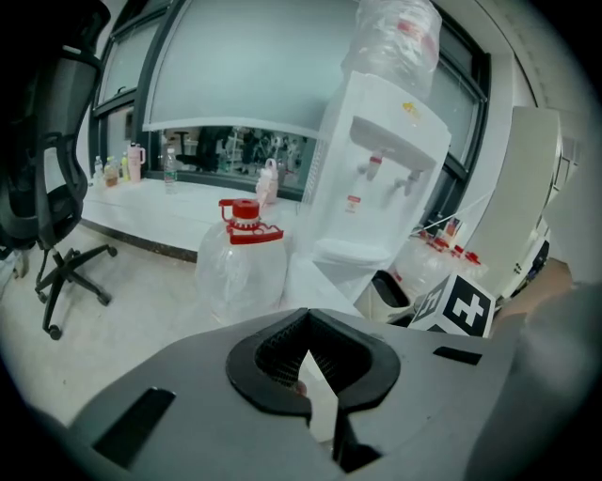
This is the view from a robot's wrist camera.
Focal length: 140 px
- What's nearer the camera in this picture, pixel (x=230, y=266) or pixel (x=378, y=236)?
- Pixel (x=230, y=266).
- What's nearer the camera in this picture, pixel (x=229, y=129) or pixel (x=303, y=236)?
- Pixel (x=303, y=236).
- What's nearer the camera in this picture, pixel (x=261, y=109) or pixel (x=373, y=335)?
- Pixel (x=373, y=335).
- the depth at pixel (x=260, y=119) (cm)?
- 66.2 cm.
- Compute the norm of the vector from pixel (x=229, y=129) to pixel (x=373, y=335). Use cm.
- 111.4 cm.
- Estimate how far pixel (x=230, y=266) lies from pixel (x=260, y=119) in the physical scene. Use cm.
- 85.3 cm.
